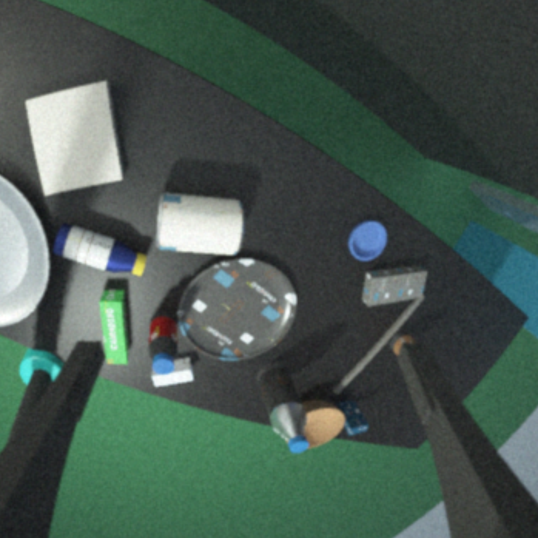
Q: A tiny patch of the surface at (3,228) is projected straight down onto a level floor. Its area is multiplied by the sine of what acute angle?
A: 90°
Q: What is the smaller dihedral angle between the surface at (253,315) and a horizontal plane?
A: 0°
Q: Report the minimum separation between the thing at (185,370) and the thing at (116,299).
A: 5 cm
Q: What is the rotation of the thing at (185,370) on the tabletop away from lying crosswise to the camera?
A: 5°
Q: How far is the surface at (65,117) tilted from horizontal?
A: 0°
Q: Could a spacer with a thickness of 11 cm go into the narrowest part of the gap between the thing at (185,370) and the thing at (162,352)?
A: no
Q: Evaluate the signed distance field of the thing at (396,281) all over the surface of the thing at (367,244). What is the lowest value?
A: 3 cm
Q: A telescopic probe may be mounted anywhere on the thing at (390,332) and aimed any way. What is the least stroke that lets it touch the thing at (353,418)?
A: 4 cm
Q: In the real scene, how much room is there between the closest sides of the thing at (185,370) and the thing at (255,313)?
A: 3 cm
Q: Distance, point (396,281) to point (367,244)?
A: 9 cm
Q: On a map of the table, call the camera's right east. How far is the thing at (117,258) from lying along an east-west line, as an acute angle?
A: 26°
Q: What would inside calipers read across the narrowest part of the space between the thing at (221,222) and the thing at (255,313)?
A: 3 cm
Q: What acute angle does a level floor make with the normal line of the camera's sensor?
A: 60°
